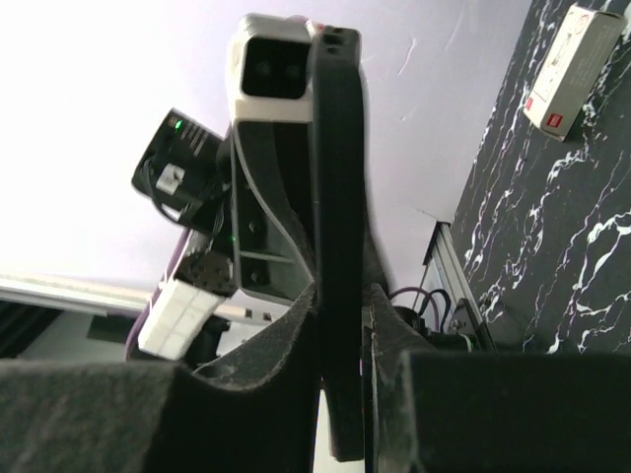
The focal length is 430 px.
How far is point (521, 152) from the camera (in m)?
0.530
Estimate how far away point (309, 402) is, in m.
0.095
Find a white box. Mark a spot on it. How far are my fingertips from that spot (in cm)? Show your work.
Where the fingertips would meet: pixel (342, 291), depth ≈ 14.9 cm
White box: pixel (590, 30), depth ≈ 37.5 cm
Forward = object depth - fingertip depth = 37.5 - 14.9 = 22.6 cm
Right of the fingertips ≈ 20.7 cm
Down from the fingertips ≈ -20.5 cm
Distance = sqrt(forward^2 + right^2 + down^2) = sqrt(22.6^2 + 20.7^2 + (-20.5)^2) = 36.9 cm
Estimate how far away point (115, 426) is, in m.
0.030
